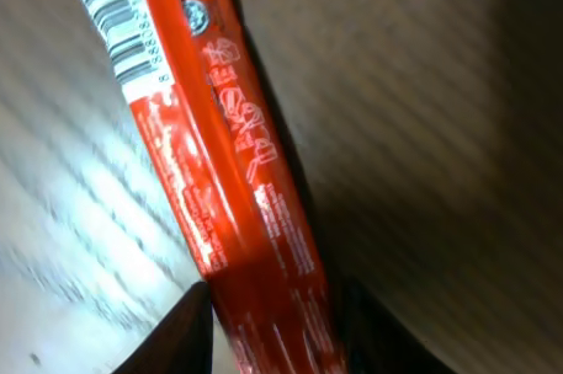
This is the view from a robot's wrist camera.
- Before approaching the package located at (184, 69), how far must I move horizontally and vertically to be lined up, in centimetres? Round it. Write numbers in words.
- Two centimetres to the left; five centimetres up
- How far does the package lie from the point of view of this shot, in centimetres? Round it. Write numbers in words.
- Eight centimetres
